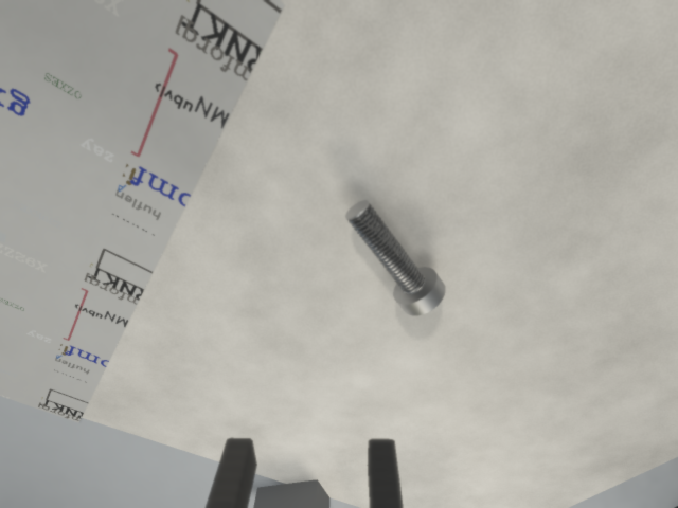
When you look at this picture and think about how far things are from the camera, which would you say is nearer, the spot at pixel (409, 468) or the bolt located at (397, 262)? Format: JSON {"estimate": "bolt located at (397, 262)"}
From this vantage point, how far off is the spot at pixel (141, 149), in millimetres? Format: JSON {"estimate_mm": 153}
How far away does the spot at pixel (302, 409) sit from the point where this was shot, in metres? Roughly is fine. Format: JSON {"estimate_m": 0.25}
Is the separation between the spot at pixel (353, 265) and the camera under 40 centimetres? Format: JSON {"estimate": true}
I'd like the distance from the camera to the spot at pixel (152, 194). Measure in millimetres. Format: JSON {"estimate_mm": 164}
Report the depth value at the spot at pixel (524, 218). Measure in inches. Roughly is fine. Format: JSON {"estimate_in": 6}
